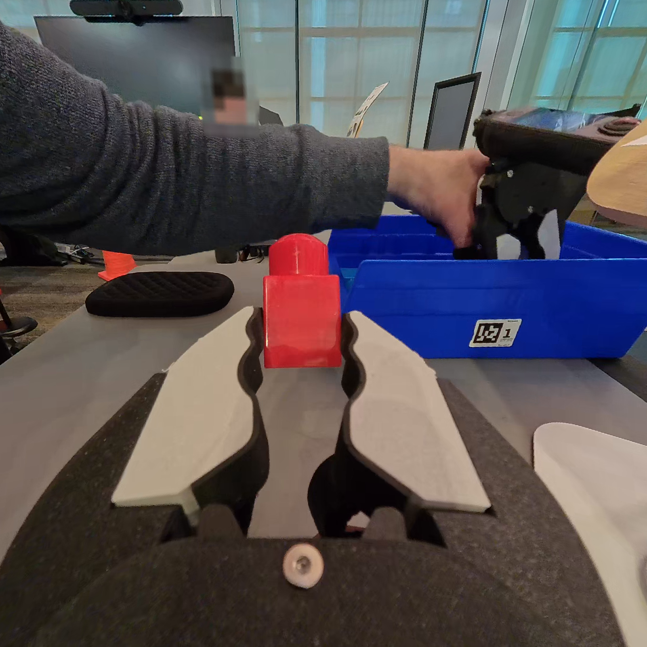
Is the grey table seen at (39,406) more than 590 mm from where the picture was taken? Write 1 for yes and 0 for no. 0
Camera distance of point (471,391)? Around 286 mm
Depth reading at point (402,389)? Around 89 mm
